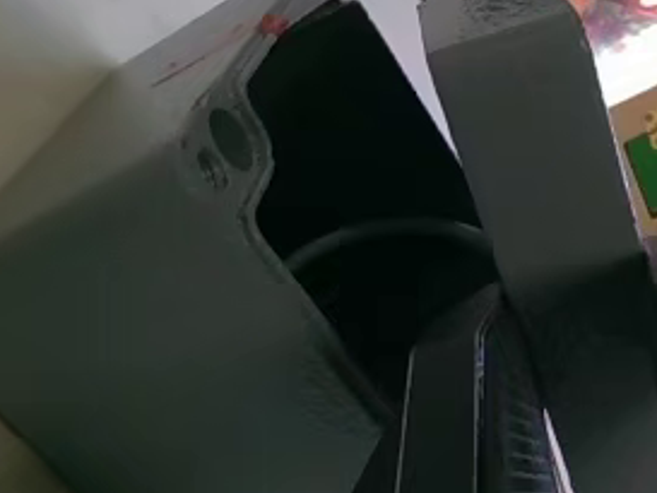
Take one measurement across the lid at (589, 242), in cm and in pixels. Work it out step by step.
True span: about 1.4 cm
Opposite edges: (502, 272), (637, 227)
Span in pixels = sqrt((637 - 502)^2 + (272 - 227)^2) = 142 px
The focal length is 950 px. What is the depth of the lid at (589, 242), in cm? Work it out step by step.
Distance from the camera = focal length * true span / span in pixels = 950 * 1.4 / 142 = 9.4 cm
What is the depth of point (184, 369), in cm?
10.1
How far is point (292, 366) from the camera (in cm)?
10.1
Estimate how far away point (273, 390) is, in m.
0.102
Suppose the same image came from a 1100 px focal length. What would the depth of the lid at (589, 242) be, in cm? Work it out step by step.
Distance from the camera = focal length * true span / span in pixels = 1100 * 1.4 / 142 = 10.8 cm
